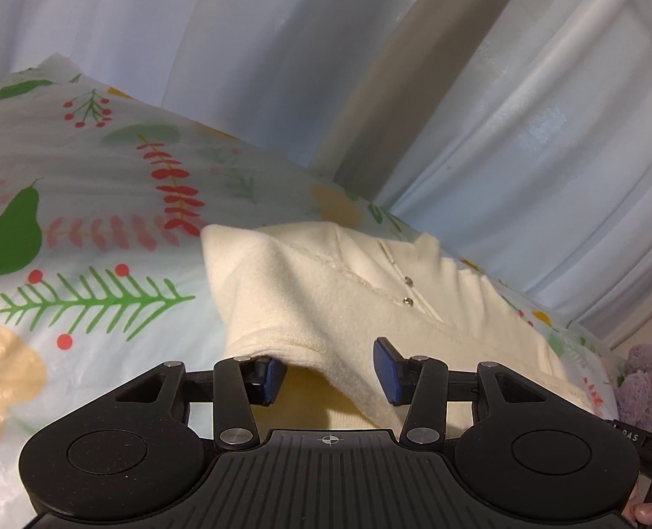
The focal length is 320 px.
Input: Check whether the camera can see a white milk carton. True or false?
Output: False
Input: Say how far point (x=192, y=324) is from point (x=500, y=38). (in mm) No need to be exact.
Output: 423 millimeters
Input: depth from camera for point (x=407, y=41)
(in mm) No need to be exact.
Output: 268 millimeters
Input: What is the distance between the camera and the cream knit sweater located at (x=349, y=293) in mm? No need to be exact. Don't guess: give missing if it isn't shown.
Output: 208 millimeters
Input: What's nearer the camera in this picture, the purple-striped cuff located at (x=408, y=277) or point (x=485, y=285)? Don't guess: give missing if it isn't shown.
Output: missing
